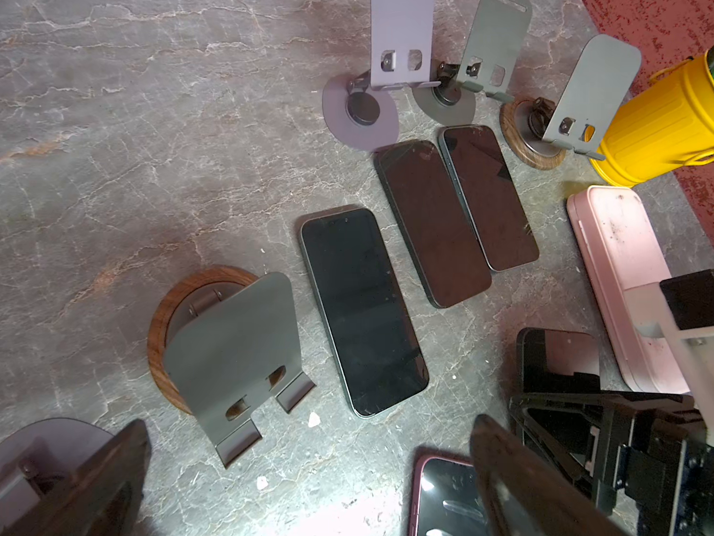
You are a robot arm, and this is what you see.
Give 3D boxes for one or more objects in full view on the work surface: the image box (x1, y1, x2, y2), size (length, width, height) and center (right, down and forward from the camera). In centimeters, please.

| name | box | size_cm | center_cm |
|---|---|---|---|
| gray metal phone stand | [162, 272, 315, 467] | [9.3, 6.6, 9.7] | [-6.5, 4.5, 17.7] |

